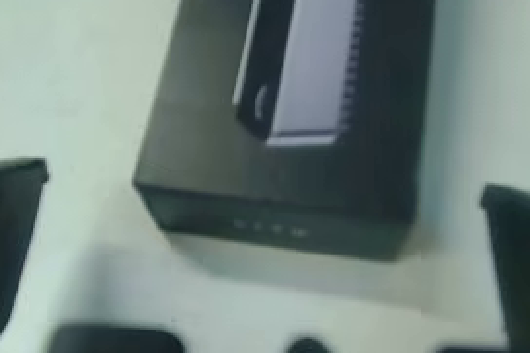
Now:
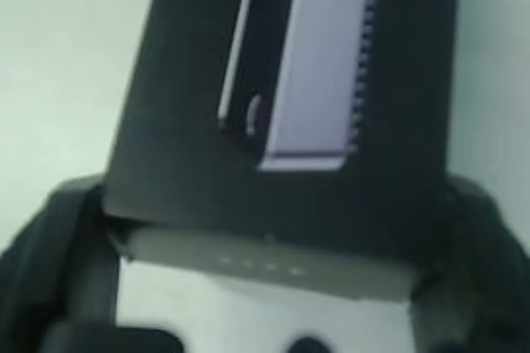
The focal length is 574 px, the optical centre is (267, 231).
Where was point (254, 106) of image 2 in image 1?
moved
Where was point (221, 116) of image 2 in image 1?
moved
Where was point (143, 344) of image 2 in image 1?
on the gripper
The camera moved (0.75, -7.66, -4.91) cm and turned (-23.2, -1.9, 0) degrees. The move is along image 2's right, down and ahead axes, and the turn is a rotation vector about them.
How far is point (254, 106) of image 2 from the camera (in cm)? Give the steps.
Match in image 1: it moved, so can't triangulate
Estimated depth ≈ 9.8 cm
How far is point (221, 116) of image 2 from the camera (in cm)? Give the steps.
Match in image 1: it moved, so can't triangulate
Estimated depth ≈ 9.8 cm
